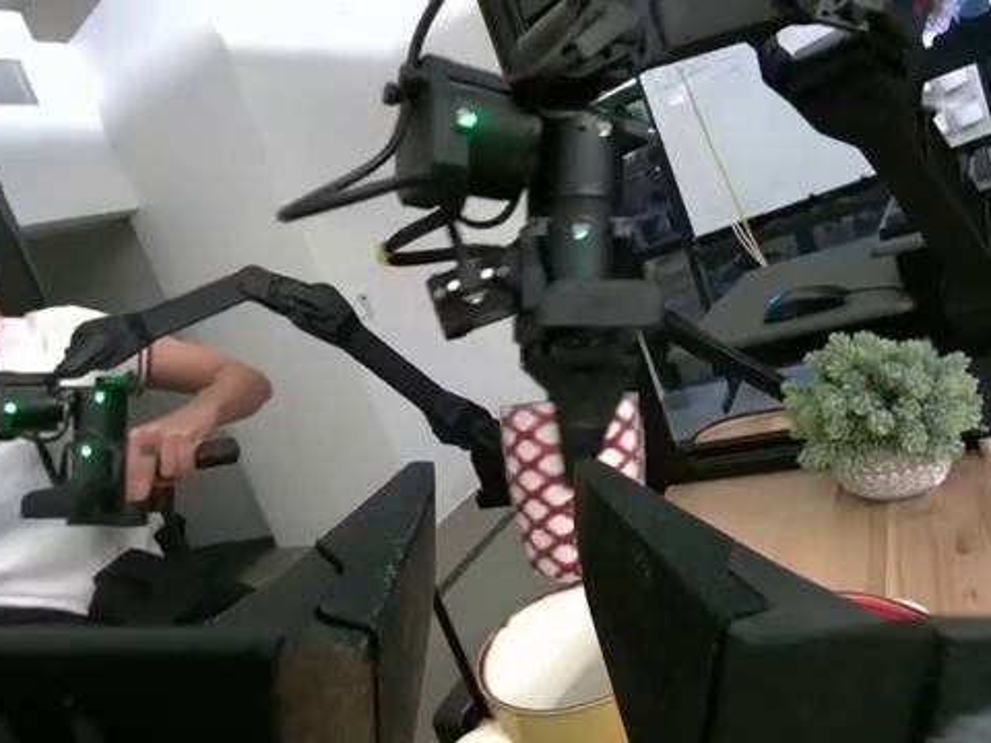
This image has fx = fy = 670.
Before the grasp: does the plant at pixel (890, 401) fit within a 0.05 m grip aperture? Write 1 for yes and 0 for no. 0
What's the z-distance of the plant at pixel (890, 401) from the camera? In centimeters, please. 54.5 cm
